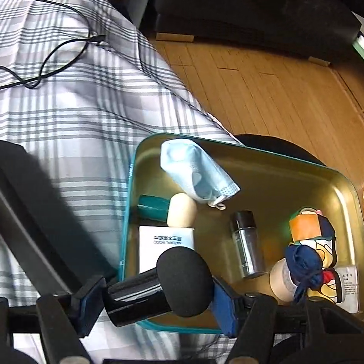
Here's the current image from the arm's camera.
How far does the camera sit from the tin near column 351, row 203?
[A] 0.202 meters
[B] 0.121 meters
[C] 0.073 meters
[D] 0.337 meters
[D] 0.337 meters
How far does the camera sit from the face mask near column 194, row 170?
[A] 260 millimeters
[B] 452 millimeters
[A] 260 millimeters
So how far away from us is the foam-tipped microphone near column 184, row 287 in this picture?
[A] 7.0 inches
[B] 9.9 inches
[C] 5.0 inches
[C] 5.0 inches
